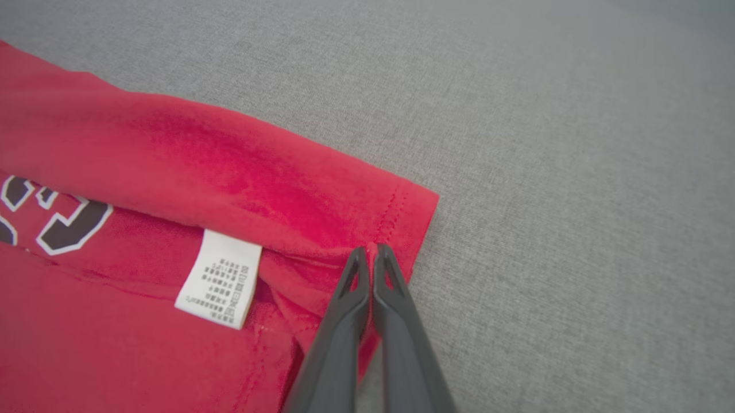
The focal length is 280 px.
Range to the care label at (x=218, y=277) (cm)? About 10.5 cm
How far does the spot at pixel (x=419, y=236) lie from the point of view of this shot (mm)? About 113 mm
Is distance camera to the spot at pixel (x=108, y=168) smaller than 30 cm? Yes
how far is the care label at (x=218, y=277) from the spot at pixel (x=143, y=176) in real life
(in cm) About 6.3 cm
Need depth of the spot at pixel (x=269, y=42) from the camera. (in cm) About 17.2 cm
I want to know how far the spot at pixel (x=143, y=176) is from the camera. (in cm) About 12.4 cm
